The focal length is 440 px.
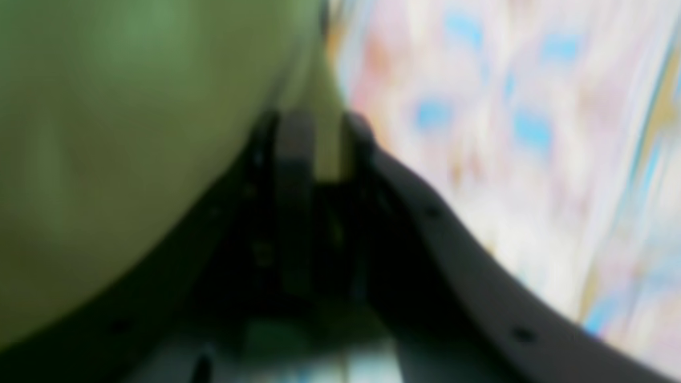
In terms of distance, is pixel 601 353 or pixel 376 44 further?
pixel 376 44

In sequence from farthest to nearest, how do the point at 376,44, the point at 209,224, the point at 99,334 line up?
1. the point at 376,44
2. the point at 209,224
3. the point at 99,334

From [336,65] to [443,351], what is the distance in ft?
0.298

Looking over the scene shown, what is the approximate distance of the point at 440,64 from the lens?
0.136 m

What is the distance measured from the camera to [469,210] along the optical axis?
5.46 inches

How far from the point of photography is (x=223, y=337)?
80mm

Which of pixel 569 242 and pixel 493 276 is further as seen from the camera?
pixel 569 242

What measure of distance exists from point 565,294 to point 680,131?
0.204 feet

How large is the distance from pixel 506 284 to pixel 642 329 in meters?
0.108

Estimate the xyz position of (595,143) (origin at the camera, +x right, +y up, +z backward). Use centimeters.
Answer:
(7.9, 1.5, -14.0)

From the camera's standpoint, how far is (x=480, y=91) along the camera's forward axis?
13.7 centimetres

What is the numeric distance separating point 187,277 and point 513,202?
106mm

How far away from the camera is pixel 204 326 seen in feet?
0.226

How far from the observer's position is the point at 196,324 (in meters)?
0.064

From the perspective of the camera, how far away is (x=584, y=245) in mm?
141

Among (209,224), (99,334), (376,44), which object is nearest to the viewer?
(99,334)

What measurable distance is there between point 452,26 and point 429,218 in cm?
8.2

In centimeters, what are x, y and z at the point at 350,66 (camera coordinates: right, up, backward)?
(0.3, 3.9, -13.4)

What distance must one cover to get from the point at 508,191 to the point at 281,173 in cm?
7.9

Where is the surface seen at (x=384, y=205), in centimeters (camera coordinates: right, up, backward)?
(0.9, -0.3, -8.9)

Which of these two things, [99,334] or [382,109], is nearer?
[99,334]

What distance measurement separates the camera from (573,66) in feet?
0.454

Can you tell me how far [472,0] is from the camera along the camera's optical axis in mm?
136
